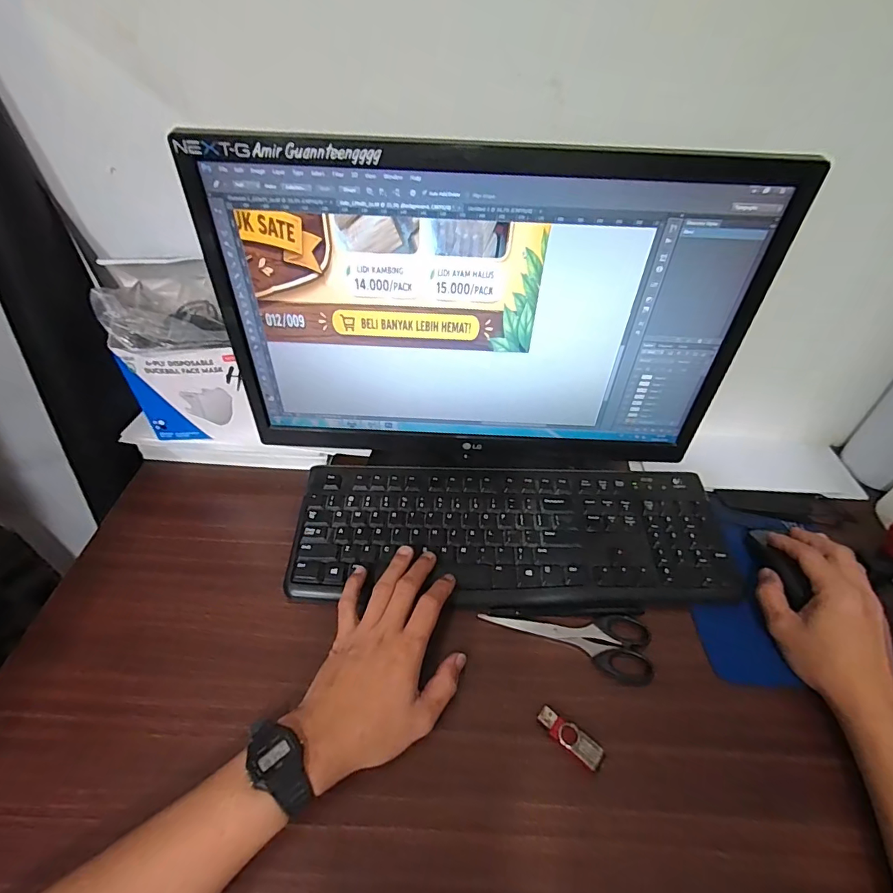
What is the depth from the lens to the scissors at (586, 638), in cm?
41.4
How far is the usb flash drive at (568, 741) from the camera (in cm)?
35.7
